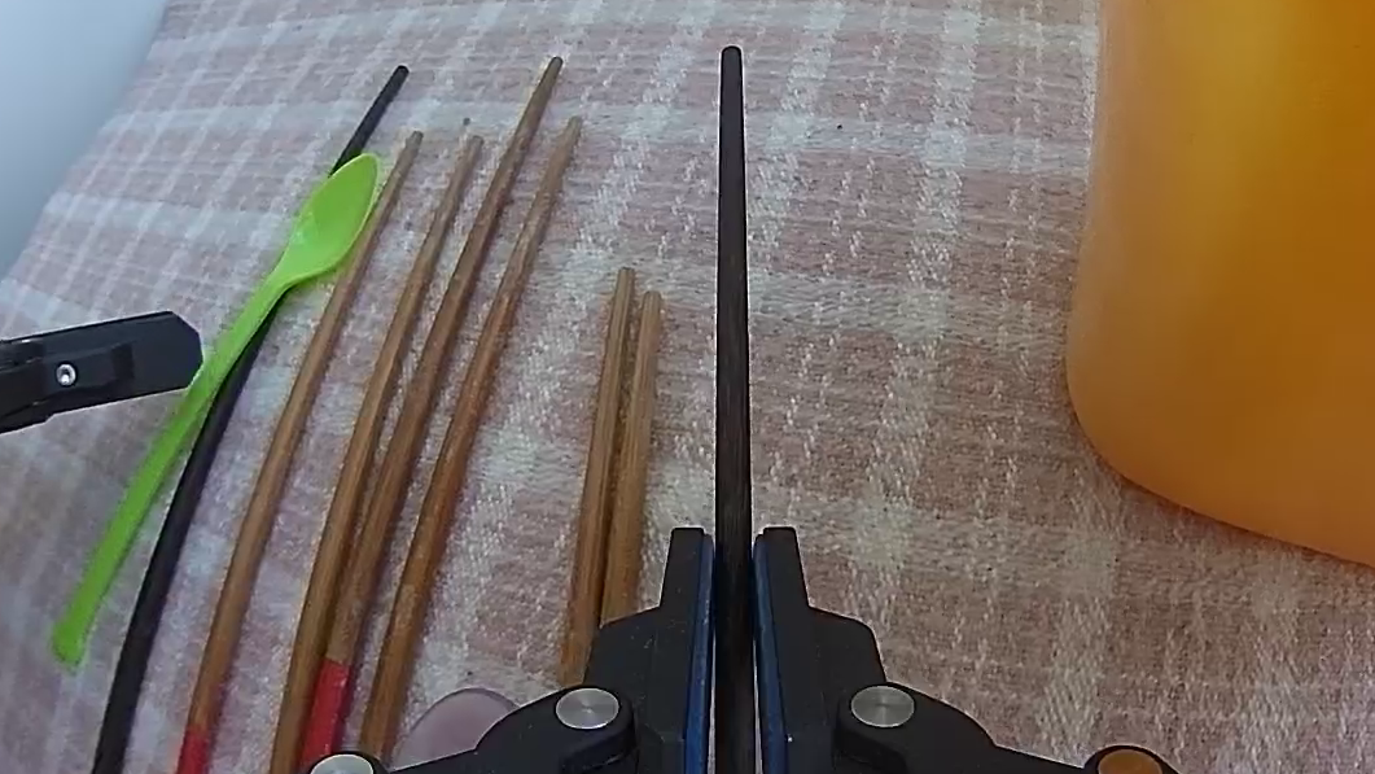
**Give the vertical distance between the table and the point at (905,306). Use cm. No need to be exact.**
0 centimeters

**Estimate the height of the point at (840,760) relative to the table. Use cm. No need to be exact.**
6 centimeters

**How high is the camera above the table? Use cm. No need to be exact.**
14 centimeters

